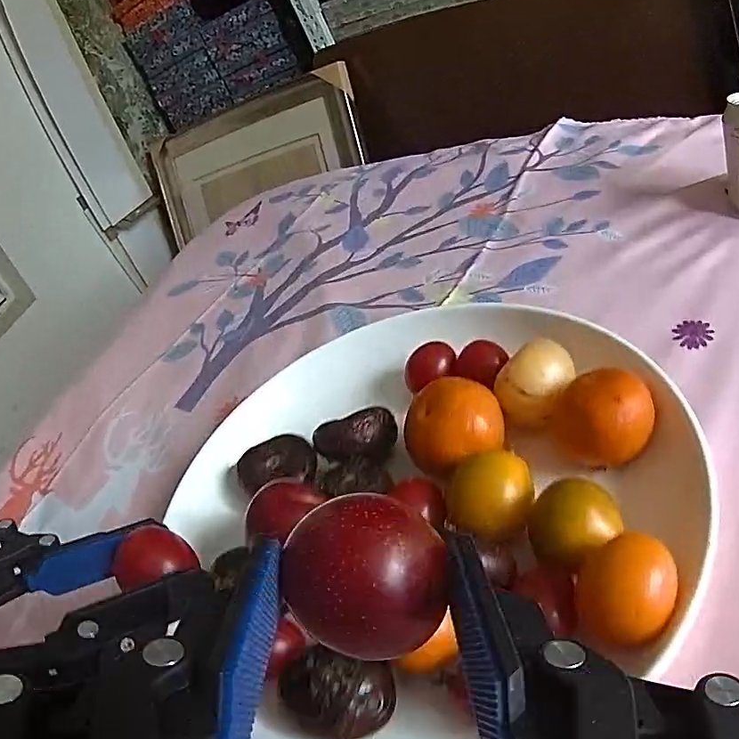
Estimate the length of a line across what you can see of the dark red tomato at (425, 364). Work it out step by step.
Real span ≈ 3.0 cm
Edges: (404, 377), (453, 349)
Apparent span = √((453 - 404)² + (377 - 349)²) = 56 px
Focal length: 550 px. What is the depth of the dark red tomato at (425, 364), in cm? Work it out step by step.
Distance from the camera = focal length × real span / apparent span = 550 × 3.0 / 56 = 29.5 cm
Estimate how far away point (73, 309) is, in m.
1.317
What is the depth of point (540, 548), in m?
0.192
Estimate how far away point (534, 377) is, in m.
0.239
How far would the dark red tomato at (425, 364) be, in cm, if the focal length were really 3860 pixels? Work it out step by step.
Distance from the camera = focal length × real span / apparent span = 3860 × 3.0 / 56 = 206.8 cm
